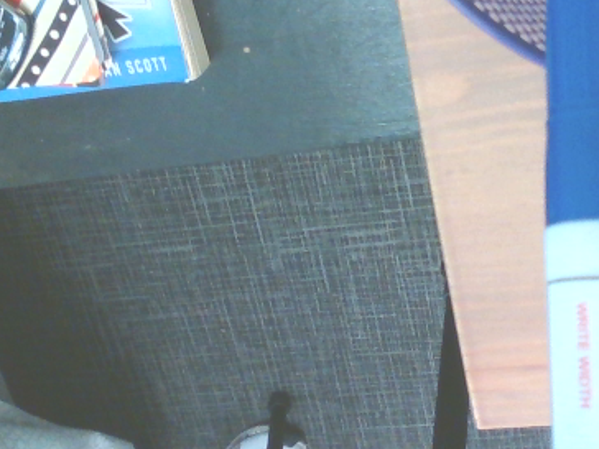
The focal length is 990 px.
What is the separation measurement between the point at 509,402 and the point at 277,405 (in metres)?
1.145

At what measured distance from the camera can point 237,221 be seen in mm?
1314

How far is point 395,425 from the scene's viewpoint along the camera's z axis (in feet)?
4.772

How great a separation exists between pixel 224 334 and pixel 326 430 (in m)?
0.213

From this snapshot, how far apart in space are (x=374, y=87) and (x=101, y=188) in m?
0.782

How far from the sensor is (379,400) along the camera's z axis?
4.708 ft

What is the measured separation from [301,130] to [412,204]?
24.64 inches

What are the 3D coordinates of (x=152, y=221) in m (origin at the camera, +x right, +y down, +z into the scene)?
(-0.193, -0.005, 1.342)

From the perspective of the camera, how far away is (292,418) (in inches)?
58.17

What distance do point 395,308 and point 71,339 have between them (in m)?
0.478

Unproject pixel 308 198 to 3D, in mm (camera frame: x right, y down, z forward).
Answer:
(11, -33, 1272)

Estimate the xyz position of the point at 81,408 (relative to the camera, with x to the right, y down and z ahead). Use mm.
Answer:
(-322, 272, 1554)

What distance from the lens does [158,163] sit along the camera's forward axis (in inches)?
26.46

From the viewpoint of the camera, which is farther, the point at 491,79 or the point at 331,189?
the point at 331,189

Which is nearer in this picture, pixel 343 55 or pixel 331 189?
pixel 343 55

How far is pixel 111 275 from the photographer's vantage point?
55.38 inches

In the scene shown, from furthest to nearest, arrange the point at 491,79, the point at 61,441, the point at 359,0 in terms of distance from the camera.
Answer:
the point at 61,441 > the point at 359,0 > the point at 491,79

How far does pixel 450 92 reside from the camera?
290 mm

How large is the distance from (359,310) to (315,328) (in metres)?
0.073

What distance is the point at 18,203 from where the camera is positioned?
1.373m

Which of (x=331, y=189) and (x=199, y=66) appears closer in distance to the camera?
(x=199, y=66)

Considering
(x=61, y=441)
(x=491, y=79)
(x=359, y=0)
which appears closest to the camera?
(x=491, y=79)

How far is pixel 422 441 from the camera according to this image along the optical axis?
1.463 metres
